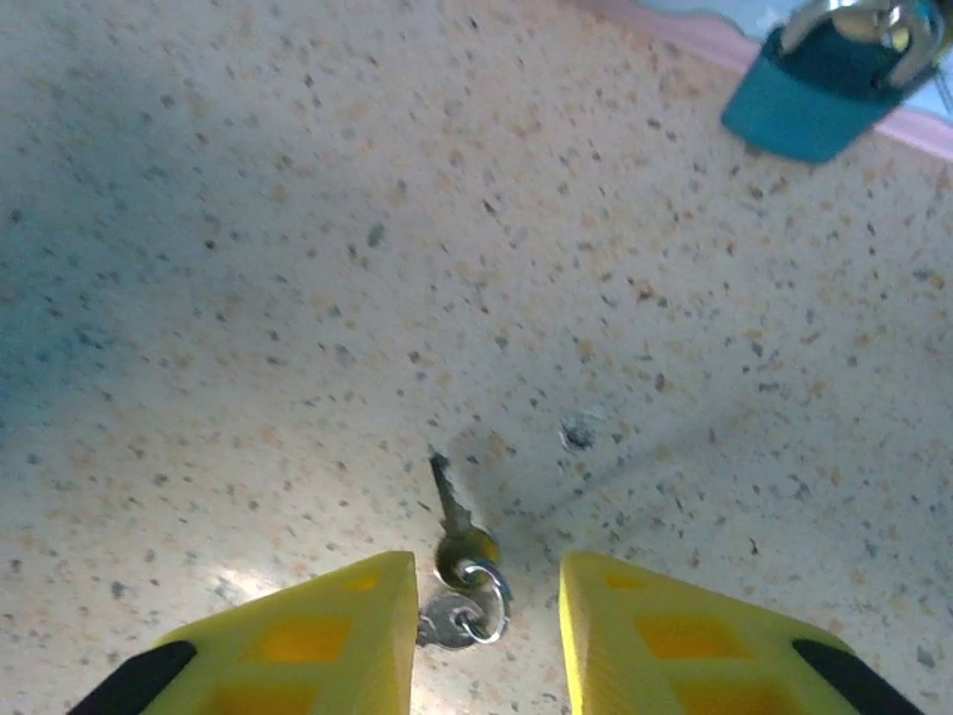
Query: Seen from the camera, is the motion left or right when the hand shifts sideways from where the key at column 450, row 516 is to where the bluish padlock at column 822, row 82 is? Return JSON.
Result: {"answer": "right"}
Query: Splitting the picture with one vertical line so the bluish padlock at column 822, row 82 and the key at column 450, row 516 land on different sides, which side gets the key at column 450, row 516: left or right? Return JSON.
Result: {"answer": "left"}
